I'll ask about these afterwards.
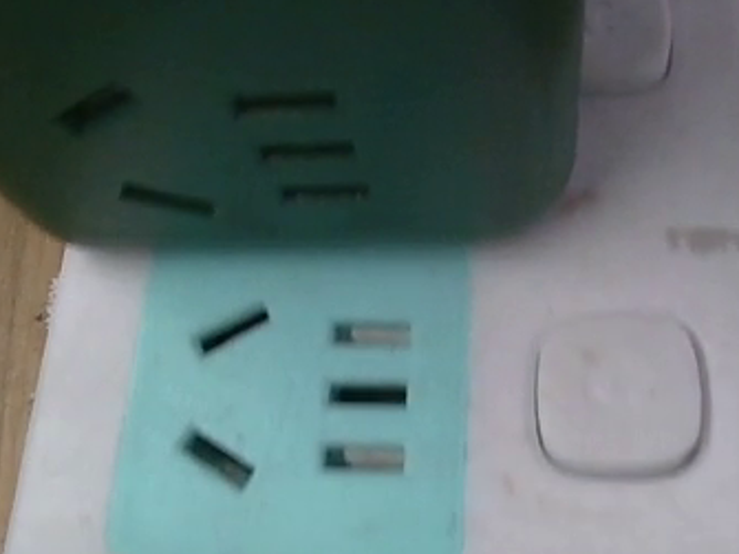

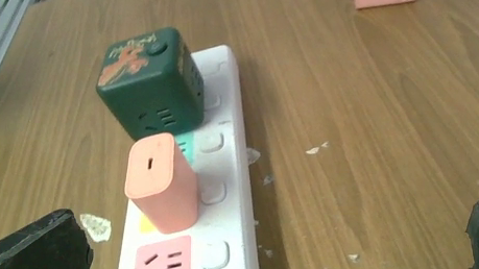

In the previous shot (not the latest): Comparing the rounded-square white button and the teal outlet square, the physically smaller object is the rounded-square white button.
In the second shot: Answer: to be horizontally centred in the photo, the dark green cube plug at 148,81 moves right.
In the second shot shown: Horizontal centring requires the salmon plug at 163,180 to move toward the right.
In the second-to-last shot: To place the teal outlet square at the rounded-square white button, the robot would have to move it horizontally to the right in the image.
